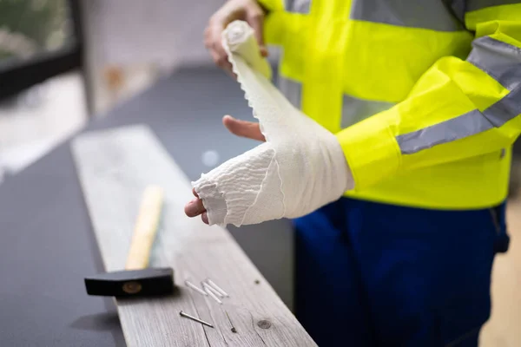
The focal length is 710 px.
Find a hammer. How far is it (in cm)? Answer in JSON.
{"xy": [138, 258], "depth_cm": 98.1}
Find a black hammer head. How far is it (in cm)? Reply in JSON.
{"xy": [132, 283], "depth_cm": 90.6}
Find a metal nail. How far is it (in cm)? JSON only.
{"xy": [194, 318], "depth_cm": 87.3}
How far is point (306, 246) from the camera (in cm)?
114.4
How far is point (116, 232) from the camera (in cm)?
107.8
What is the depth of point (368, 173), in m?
0.876
